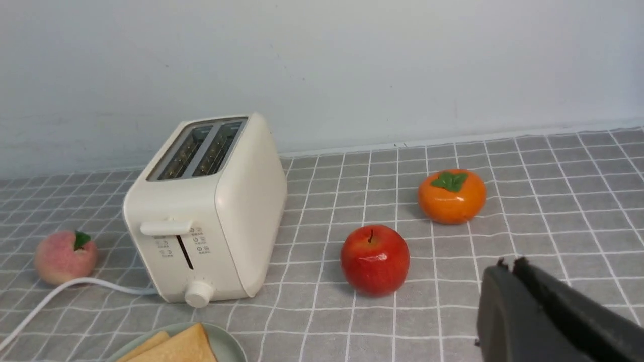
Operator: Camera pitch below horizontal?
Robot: 32°
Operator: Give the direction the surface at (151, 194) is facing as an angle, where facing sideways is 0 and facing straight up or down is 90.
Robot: 80°
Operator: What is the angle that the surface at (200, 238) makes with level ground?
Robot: 84°
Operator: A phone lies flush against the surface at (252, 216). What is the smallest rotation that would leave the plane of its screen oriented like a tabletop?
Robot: 89°
